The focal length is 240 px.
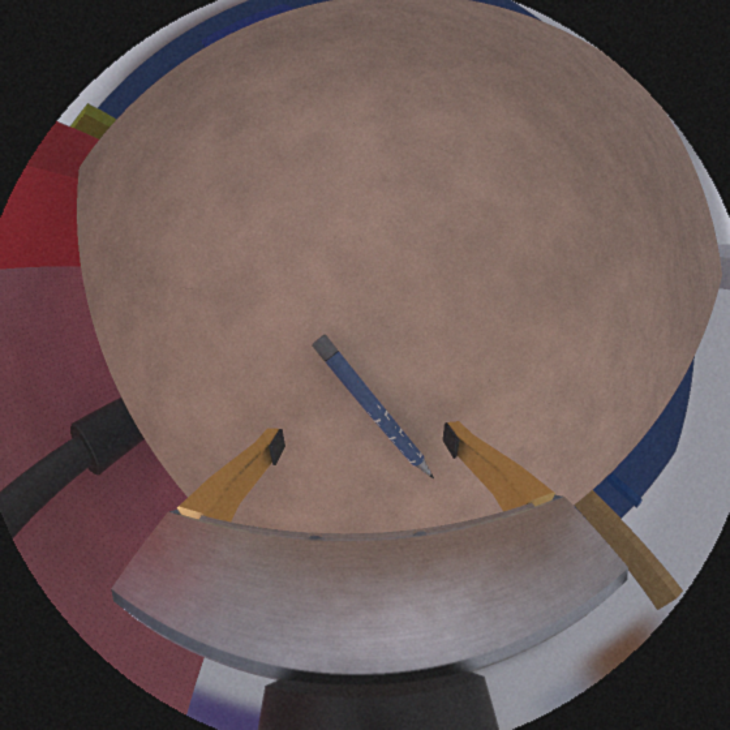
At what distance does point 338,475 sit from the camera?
18.6 centimetres

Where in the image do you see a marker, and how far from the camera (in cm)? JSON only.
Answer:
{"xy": [369, 402], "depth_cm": 15.9}

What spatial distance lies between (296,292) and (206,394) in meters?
0.111

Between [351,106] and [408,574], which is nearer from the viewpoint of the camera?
[408,574]

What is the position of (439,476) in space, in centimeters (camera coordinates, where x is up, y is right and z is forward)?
(-9.6, 6.4, 18.9)

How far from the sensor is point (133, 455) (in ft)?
1.029

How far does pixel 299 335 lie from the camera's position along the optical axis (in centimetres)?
15.9

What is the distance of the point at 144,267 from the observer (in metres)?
0.141

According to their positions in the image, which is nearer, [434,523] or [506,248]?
[506,248]

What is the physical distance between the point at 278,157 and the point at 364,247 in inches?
3.99

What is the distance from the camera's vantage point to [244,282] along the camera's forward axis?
149 millimetres

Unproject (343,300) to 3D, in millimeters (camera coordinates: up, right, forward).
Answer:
(42, -14, 154)

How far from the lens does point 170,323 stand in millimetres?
154

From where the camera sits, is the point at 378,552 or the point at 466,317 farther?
the point at 466,317

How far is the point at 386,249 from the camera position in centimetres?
14.6

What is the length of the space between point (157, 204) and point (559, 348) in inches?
14.84

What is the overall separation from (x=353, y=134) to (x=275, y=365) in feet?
0.597

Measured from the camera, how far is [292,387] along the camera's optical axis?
0.168 meters
